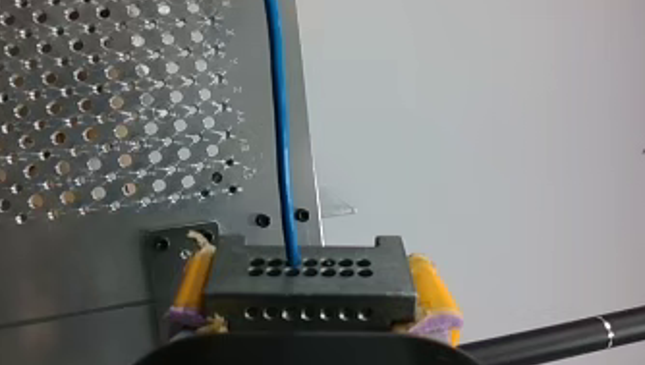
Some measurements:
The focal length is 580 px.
Looking through the camera, pixel (43,89) is about 0.381 m away.
Measured from the camera, pixel (458,194) is 1.028 m away.
Taking depth into account, pixel (418,180) and pixel (458,194) are 0.082 m apart.
Of pixel (244,219) and pixel (460,120), the more remote from the camera is pixel (460,120).
From the lens, pixel (566,41) is about 1.066 m away.
Looking at pixel (93,14) and pixel (418,180), what sits nearer the lens is pixel (93,14).
